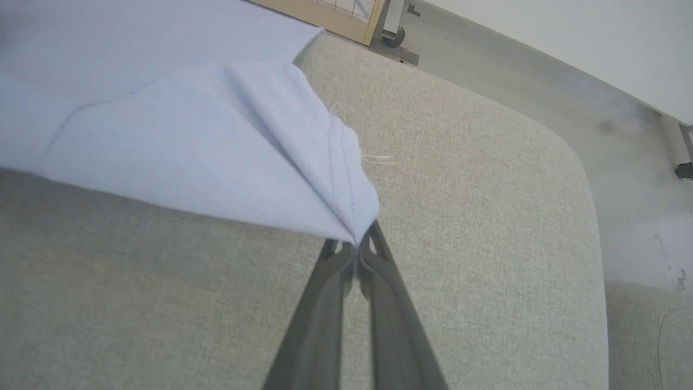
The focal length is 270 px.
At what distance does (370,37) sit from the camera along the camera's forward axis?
2.366 ft

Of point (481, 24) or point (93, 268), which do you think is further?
point (481, 24)

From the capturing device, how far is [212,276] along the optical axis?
6.45 inches

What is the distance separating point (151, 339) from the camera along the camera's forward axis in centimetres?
14.6

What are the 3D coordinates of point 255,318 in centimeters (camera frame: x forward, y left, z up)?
(16.1, 5.6, -7.5)

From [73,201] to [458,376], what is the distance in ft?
0.903

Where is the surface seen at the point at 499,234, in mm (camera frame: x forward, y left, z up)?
(228, -131, -34)

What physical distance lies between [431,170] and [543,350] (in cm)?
16.5

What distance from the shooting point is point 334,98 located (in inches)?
9.43

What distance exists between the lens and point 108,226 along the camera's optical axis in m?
0.160

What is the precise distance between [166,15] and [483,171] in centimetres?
32.4

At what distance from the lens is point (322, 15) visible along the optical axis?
0.707 metres

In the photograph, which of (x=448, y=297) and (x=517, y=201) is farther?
(x=517, y=201)

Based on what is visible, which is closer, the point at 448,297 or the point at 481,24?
the point at 448,297

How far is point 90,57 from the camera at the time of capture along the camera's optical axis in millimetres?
195

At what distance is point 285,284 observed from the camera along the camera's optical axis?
172 millimetres

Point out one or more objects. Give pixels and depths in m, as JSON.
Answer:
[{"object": "white wall", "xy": [568, 33], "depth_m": 0.757}, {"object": "caster", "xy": [394, 40], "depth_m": 0.758}]

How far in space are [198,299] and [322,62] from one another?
224 mm
